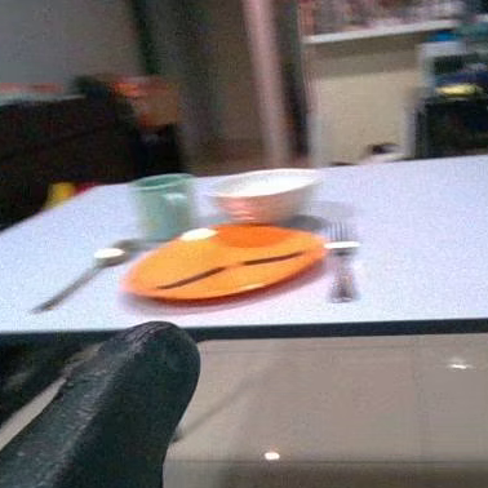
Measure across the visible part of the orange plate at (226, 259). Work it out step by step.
Physical size ≈ 22.0 cm
Opposite edges: (122, 286), (318, 237)
Apparent size = √((318 − 122)² + (286 − 237)²) = 202 px
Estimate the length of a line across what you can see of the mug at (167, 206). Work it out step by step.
Physical size ≈ 7.3 cm
Opposite edges: (139, 209), (193, 205)
Apparent size = √((193 − 139)² + (209 − 205)²) = 54 px
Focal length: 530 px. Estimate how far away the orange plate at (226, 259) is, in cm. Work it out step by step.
Depth = focal length × physical size / apparent size = 530 × 22.0 / 202 = 57.7 cm
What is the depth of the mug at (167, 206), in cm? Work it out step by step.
Depth = focal length × physical size / apparent size = 530 × 7.3 / 54 = 71.6 cm
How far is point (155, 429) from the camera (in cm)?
8.2
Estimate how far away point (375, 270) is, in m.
0.543
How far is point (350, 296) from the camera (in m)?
0.496
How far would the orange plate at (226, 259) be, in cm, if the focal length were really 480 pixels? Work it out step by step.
Depth = focal length × physical size / apparent size = 480 × 22.0 / 202 = 52.3 cm
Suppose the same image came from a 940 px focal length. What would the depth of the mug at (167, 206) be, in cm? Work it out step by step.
Depth = focal length × physical size / apparent size = 940 × 7.3 / 54 = 127.1 cm
